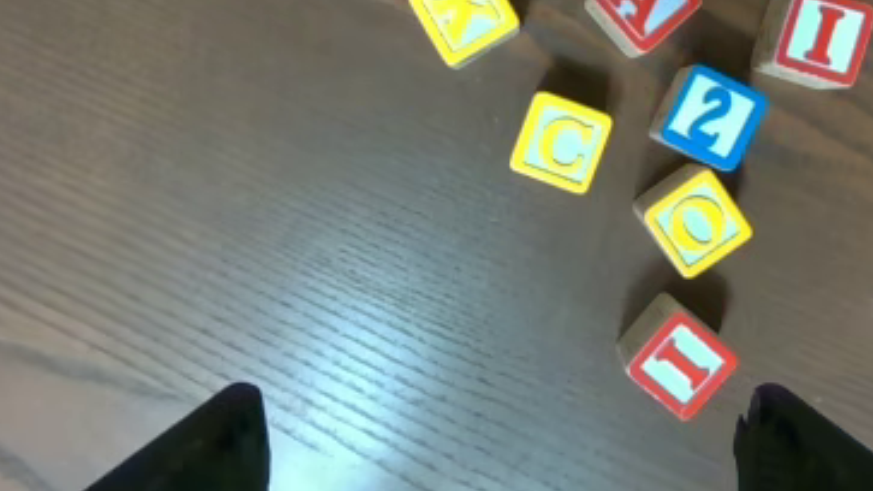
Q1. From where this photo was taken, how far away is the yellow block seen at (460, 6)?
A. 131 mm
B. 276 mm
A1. B.

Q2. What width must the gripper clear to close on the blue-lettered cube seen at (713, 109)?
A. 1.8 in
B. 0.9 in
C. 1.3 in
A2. C.

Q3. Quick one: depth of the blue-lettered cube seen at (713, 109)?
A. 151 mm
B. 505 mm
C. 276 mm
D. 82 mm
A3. C.

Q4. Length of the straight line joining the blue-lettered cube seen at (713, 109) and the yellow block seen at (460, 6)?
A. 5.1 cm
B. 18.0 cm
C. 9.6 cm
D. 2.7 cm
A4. C.

